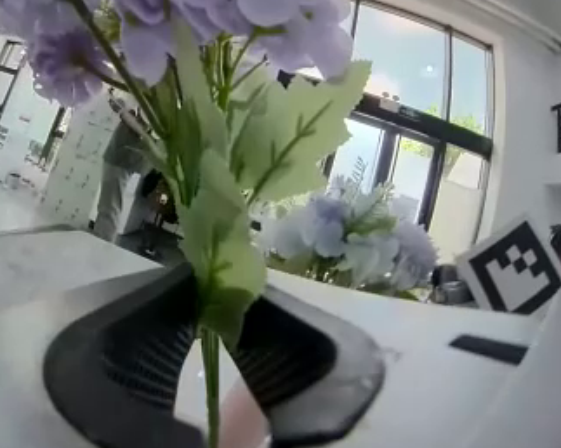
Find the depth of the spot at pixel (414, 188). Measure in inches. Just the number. 148.5
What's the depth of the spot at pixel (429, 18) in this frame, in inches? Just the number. 136.9
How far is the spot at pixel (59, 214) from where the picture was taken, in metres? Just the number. 2.656
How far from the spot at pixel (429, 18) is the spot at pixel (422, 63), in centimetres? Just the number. 94.0
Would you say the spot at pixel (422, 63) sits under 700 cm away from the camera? Yes.
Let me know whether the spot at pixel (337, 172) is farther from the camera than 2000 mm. Yes.
